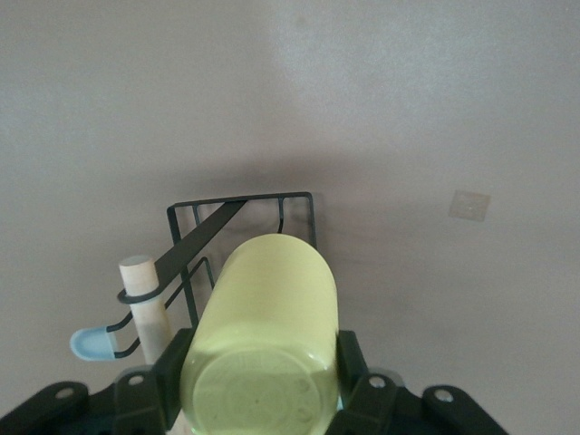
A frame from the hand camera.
Depth-wise, the surface at column 307, row 39 exceeds the holder located at column 203, row 234 by 4.8 cm.
Depth-wise, the surface at column 114, row 367 exceeds the surface at column 150, row 209 by 6.0 cm.
Depth-wise, the surface at column 304, row 162 exceeds the surface at column 294, row 405 by 18.1 cm.
From the lens, the yellow cup located at column 271, row 327 is about 11.9 cm away.
The range from the camera to the surface at column 540, row 229 is 29.2 cm.
The scene depth at the surface at column 516, row 318 is 31.7 cm.
The distance from the yellow cup located at column 271, row 327 to the holder located at column 203, row 234 is 11.9 cm.
